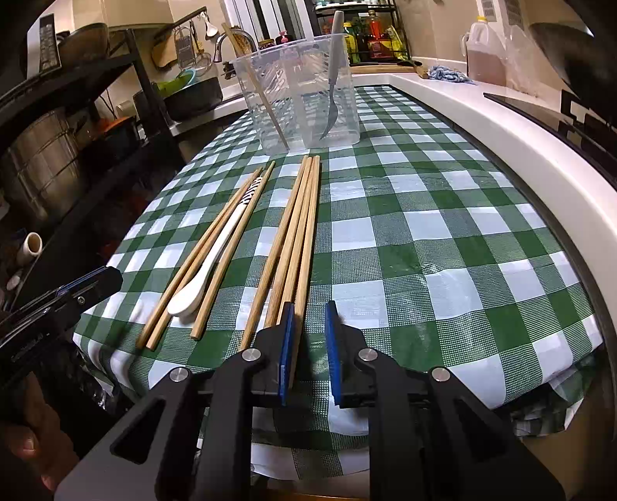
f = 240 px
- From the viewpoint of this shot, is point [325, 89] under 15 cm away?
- no
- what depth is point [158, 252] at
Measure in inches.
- 8.5 in
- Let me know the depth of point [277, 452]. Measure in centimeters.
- 8.3 cm
